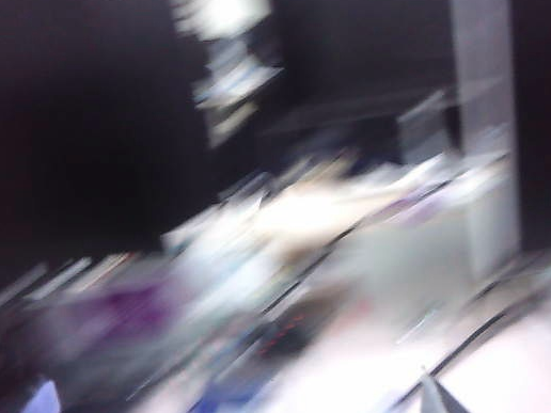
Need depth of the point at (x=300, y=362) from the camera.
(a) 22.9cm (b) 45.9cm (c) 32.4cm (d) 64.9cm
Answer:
(d)
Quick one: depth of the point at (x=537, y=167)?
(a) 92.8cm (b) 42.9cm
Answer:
(b)
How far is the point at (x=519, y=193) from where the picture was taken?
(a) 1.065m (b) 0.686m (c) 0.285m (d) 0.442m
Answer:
(d)
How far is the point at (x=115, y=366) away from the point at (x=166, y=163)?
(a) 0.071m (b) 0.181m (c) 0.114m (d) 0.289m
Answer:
(d)
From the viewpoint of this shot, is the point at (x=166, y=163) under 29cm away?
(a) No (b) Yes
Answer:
(a)
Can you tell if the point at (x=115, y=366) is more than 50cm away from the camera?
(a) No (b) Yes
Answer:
(b)
